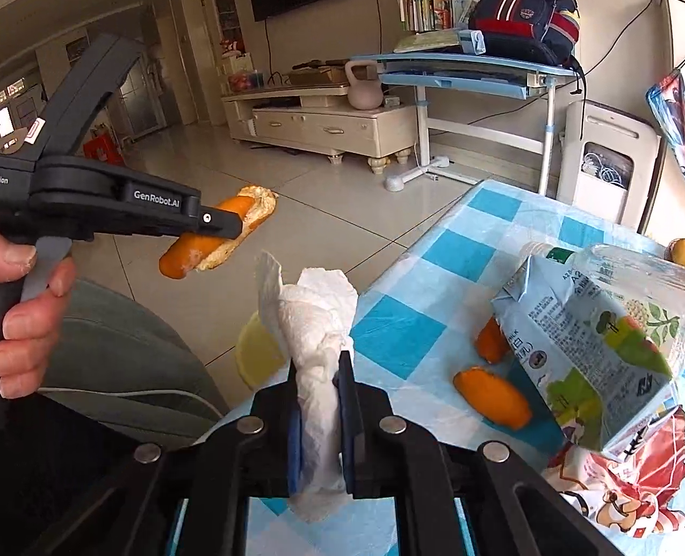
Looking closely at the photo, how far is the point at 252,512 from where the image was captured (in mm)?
139

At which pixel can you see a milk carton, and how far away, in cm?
(585, 351), 12.7 cm

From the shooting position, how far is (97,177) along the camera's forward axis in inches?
3.77

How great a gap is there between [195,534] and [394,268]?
26.0 cm

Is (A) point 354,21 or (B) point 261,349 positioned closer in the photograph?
(B) point 261,349

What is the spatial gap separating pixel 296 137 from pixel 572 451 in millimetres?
1964

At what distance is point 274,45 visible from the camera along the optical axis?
6.657 ft

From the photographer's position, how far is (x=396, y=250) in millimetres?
1035

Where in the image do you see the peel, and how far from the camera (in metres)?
[187, 255], 0.190 metres

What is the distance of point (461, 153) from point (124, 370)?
164.2 cm

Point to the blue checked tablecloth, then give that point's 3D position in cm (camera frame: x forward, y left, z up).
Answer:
[434,254], at (29.3, -8.4, 2.1)

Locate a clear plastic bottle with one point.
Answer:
(644,276)

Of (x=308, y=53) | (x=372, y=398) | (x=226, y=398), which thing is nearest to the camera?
(x=372, y=398)

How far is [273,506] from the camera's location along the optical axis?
5.58 inches

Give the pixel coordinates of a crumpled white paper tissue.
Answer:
[316,329]

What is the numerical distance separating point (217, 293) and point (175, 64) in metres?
4.307

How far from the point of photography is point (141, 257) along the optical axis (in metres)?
1.230

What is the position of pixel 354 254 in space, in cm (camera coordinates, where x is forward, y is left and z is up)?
(105.1, -3.8, 7.6)

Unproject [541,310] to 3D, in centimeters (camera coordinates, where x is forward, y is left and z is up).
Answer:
(16.0, -11.2, -1.8)

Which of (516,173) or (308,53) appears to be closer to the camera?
(516,173)

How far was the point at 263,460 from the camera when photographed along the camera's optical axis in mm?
66

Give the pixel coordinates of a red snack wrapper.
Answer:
[628, 490]

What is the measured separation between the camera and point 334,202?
4.450 ft
